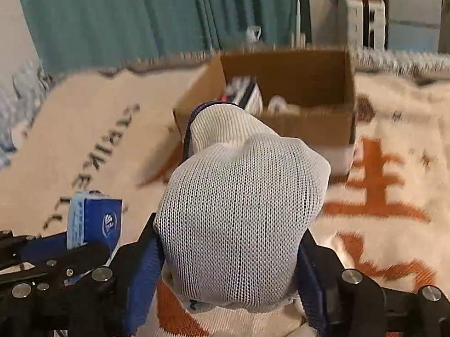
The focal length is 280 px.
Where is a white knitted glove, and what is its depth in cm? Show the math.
Position in the image: (241, 211)
Opposite edges: (162, 194), (303, 235)
Apparent size = sqrt((303 - 162)**2 + (235 - 194)**2) = 147 px
Real size ~ 5.8 cm
Depth = focal length * real size / apparent size = 280 * 5.8 / 147 = 11.0 cm
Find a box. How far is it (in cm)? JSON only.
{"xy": [295, 95], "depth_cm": 47.2}
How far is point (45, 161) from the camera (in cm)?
48.2
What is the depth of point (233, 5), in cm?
211.7
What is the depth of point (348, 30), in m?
1.576
